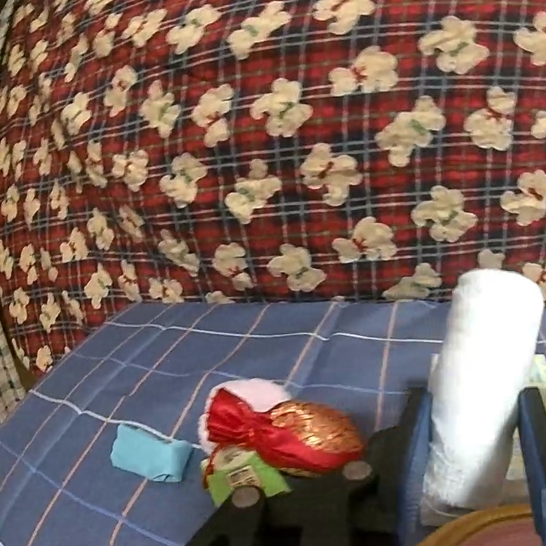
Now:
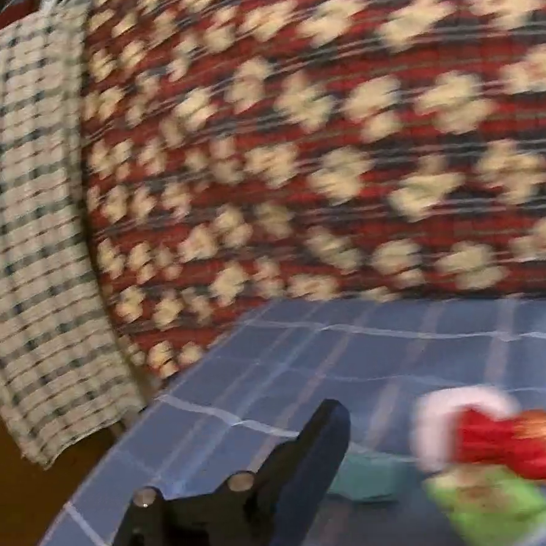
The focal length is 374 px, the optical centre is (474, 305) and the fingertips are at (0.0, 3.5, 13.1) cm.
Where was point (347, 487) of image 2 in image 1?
[136, 466]
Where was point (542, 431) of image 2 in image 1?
[295, 422]
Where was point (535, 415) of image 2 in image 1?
[291, 406]
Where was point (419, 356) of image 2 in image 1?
[235, 354]
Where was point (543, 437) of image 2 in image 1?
[296, 427]
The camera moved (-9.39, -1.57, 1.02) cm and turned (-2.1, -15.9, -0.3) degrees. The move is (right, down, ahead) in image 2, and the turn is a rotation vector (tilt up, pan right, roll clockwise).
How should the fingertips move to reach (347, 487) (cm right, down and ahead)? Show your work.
Match in image 1: (136, 466)
Lens distortion: too large to triangulate
Estimated depth ≈ 22.6 cm
Right of the camera ≈ -8.8 cm
Down from the camera ≈ 12.6 cm
Offset = (right, down, depth) − fingertips = (-8.8, 12.6, 22.6) − (0.0, 3.5, 13.1) = (-8.8, 9.1, 9.5) cm
Is that point where the fingertips would close? no
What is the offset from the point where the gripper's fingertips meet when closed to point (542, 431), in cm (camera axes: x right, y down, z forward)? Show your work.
Match in image 1: (295, 422)
Lens distortion: too large to triangulate
Estimated depth ≈ 22.0 cm
Right of the camera ≈ 4.2 cm
Down from the camera ≈ 7.8 cm
Offset = (right, down, depth) − fingertips = (4.2, 7.8, 22.0) − (0.0, 3.5, 13.1) = (4.2, 4.3, 8.9) cm
Is that point where the fingertips would close? no
